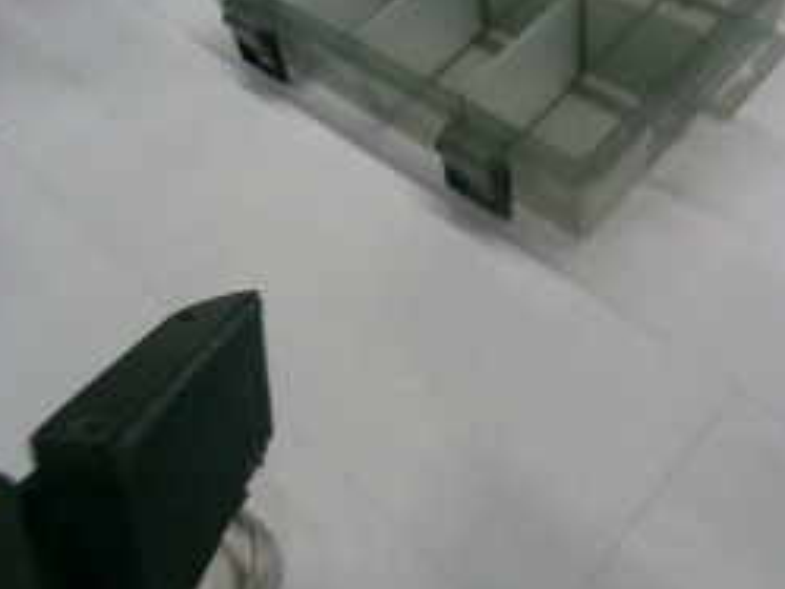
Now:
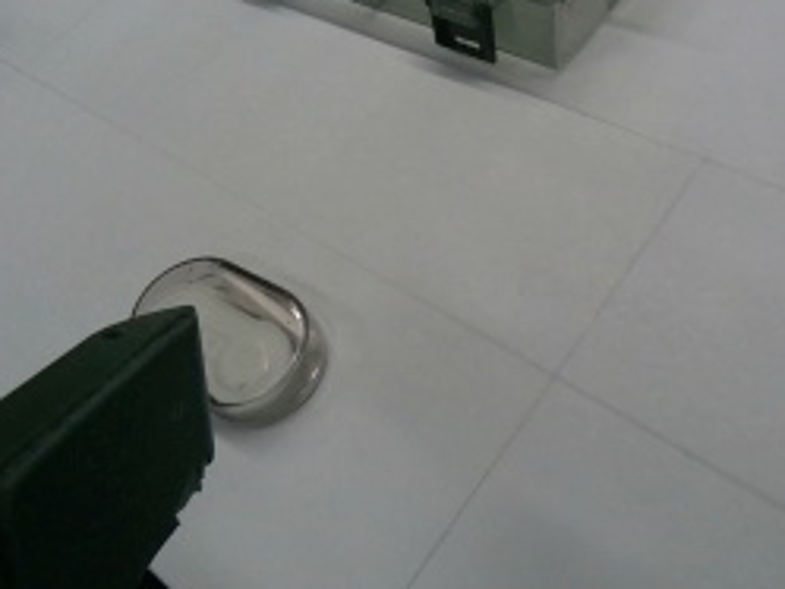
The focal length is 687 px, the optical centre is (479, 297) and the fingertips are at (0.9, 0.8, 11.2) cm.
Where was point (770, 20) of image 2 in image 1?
out of view
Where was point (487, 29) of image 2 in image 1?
[503, 191]
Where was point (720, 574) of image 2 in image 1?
out of view
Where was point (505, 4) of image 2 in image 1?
[528, 171]
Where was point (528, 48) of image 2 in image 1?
[548, 206]
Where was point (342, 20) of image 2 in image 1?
[346, 128]
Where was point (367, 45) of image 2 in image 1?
[370, 166]
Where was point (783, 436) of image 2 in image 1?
out of view
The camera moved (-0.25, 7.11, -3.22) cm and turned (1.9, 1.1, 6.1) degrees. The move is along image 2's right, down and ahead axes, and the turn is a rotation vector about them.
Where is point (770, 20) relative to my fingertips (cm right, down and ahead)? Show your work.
Match in image 1: out of view, so can't triangulate
Depth by eye ≈ 25.6 cm
Right of the camera ≈ 11.0 cm
Down from the camera ≈ -10.4 cm
From the fingertips = (right, down, depth) − fingertips = (11.0, -10.4, 25.6) − (0.9, 0.8, 11.2) = (10.1, -11.2, 14.4) cm
If I closed now, would that point be between the fingertips? no
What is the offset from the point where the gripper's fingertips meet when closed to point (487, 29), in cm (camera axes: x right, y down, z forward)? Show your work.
Match in image 1: (503, 191)
Lens distortion: small
With the camera's turn undone = (503, 191) rotated by (-1.9, -1.1, -6.1) degrees = (480, 213)
Disparity in y = 213 − 29 = 184 px
Pixels from centre = 213 − 297 = -84 px
Depth = (focal length × move down − pixels from centre × move ahead) ÷ disparity = (687 × 7.11 − (-84) × (-3.22)) ÷ 184 = (4884.57 − 270.48) ÷ 184 = 4614.09 ÷ 184 = 25.1 cm
Right of the camera = (x − centre x) × depth ÷ focal length = (487 − 479) × 25.1 ÷ 687 = 0.3 cm
Down from the camera = (y − centre y) × depth ÷ focal length = (29 − 297) × 25.1 ÷ 687 = -9.8 cm
From the fingertips = (right, down, depth) − fingertips = (0.3, -9.8, 25.1) − (0.9, 0.8, 11.2) = (-0.6, -10.6, 13.9) cm
If I closed now, would that point be between the fingertips? no
